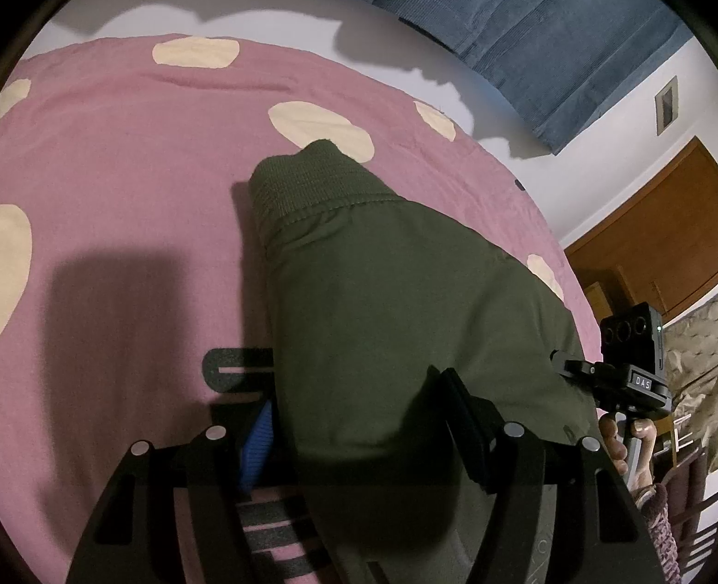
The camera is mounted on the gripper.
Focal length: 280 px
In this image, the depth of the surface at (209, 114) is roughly 6.4 in.
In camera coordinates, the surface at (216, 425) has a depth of 2.9 in.
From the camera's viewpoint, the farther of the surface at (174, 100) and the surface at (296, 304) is the surface at (174, 100).
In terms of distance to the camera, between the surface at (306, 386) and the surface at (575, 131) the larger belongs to the surface at (575, 131).
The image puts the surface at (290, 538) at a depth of 3.0 in.
